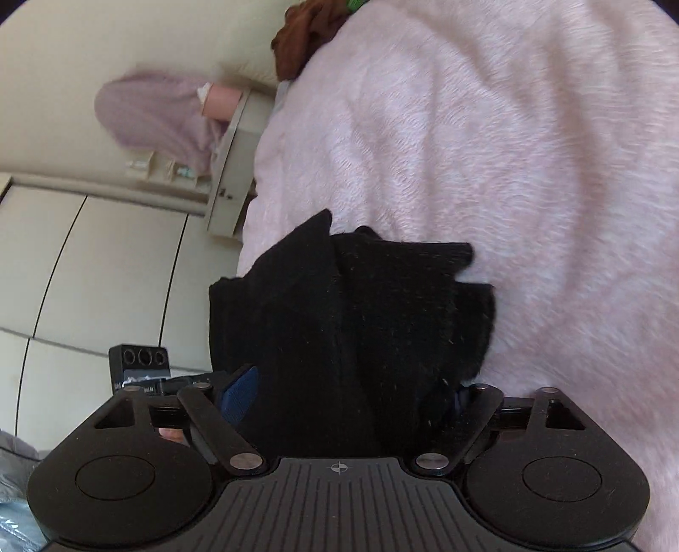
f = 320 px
3D dist pixel column 413, row 62 to the brown garment @ column 306, row 33	0.355 meters
the brown garment @ column 306, row 33 z distance from camera	0.395 meters
the pale nightstand @ column 238, row 148 z distance from camera	0.970 meters
distance the pale nightstand @ column 238, row 148 to pixel column 190, row 209	0.774 meters
depth order pixel column 138, row 78 vs pixel column 413, row 62 - farther	pixel column 138, row 78
depth reading for pixel column 437, row 306	0.115 meters
pixel column 190, row 209 camera range	1.579 meters
pixel column 496, row 132 z distance from camera	0.118 meters
